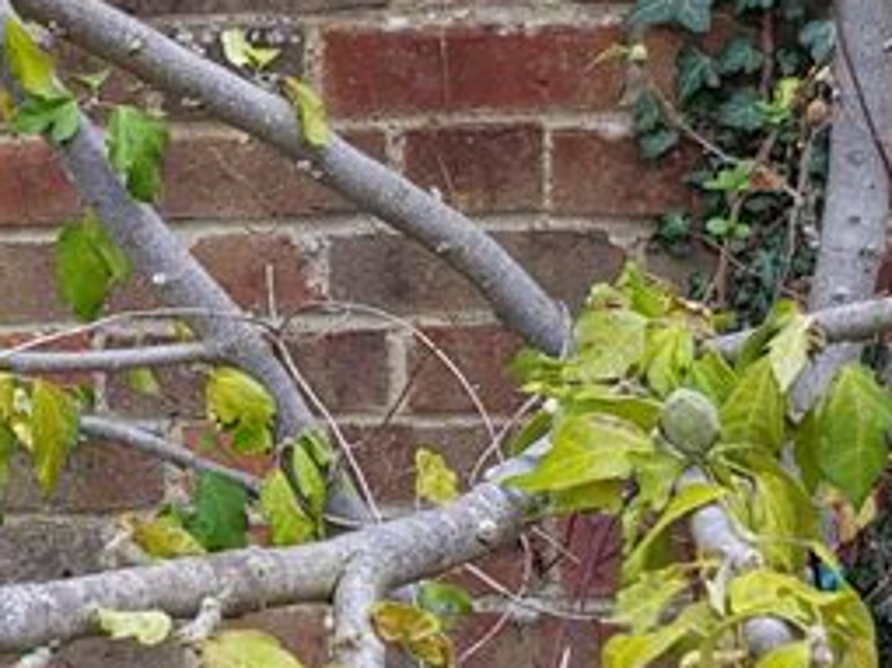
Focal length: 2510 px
* **true length of the red brick at pixel (470, 68):** 0.2 metres
